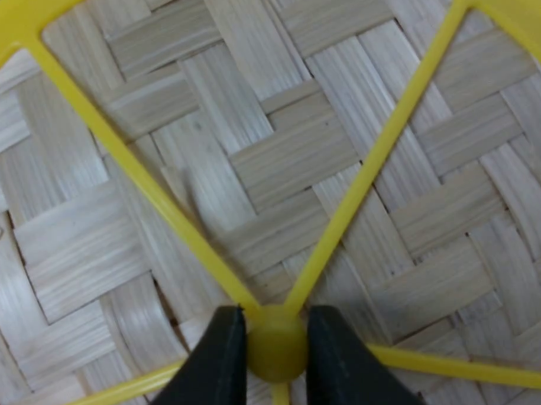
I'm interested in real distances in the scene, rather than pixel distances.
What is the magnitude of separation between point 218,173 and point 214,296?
0.102ft

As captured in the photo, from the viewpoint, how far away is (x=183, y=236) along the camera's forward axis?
5.25 inches

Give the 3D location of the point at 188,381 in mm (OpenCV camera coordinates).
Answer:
(-13, 28, 84)

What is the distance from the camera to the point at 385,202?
0.448 ft

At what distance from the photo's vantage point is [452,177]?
14.0cm

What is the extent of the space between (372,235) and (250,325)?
0.124 ft

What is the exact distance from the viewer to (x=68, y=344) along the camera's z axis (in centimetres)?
13.3

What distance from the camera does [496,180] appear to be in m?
0.141

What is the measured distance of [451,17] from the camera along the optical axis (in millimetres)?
141

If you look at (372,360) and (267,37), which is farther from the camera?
(267,37)

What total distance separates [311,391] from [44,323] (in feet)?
0.231

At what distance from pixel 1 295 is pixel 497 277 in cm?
12.5

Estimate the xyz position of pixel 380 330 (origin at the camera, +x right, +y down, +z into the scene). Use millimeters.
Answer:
(26, 30, 127)

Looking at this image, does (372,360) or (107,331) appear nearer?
(372,360)

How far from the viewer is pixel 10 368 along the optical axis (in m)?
0.135

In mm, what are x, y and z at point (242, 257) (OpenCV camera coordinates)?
(-7, 14, 133)

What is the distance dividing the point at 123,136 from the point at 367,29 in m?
0.069

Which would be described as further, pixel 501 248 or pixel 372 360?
pixel 501 248

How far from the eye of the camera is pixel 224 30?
0.142 m

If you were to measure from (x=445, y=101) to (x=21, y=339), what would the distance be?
0.125 m

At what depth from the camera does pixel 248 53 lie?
0.467 ft
